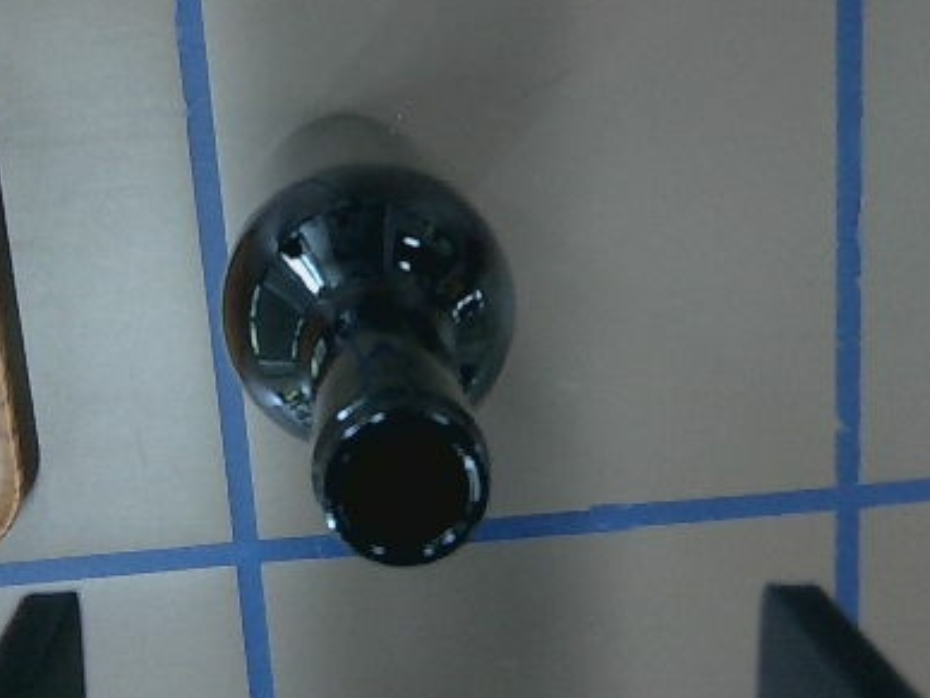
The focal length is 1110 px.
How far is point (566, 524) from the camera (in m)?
0.445
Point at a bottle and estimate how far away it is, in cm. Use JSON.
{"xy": [365, 279], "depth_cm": 24.7}
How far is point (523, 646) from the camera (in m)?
0.456
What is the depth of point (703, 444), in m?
0.440
